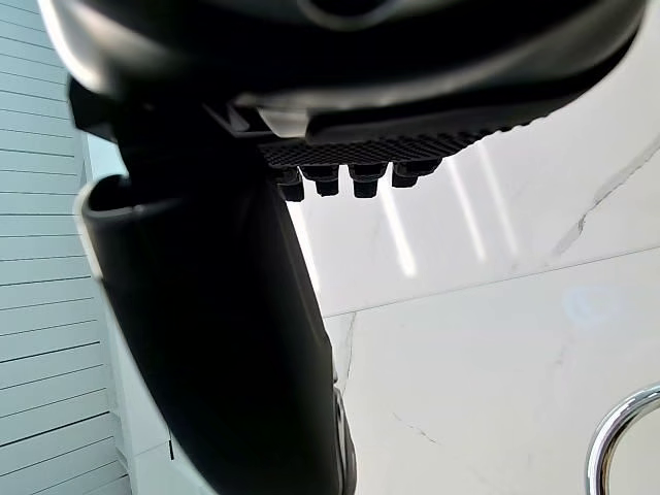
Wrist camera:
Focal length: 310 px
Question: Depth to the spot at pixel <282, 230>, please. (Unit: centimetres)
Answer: About 5.9 centimetres.

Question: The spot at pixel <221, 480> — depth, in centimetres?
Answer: About 5.6 centimetres.

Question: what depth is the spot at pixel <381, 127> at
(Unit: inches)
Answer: About 2.3 inches.

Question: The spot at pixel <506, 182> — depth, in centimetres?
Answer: About 44.5 centimetres.

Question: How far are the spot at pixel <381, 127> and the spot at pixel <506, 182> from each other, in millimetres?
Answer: About 458 millimetres.

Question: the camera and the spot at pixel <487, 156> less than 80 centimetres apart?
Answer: Yep.

